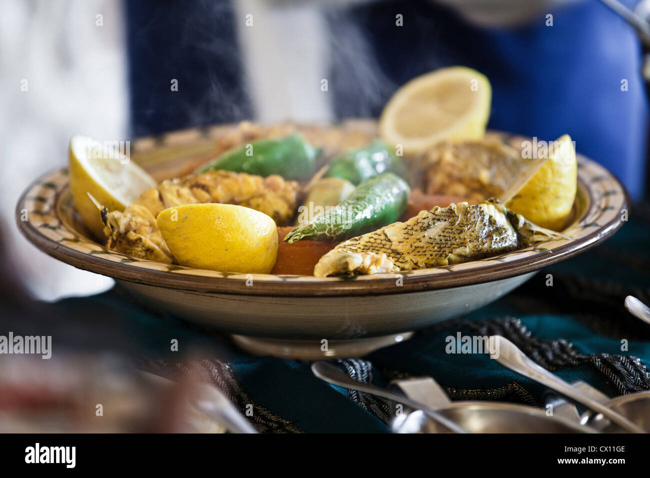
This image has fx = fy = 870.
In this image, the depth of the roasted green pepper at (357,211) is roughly 0.552 meters.
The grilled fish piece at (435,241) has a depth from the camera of 0.517 meters.
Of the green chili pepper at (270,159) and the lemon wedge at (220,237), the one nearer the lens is the lemon wedge.
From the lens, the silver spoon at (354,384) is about 0.476 meters away.
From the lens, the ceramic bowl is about 0.480 meters away.
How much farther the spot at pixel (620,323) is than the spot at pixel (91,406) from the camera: 0.153 meters.
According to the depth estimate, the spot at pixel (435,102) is 0.812 meters from the camera.
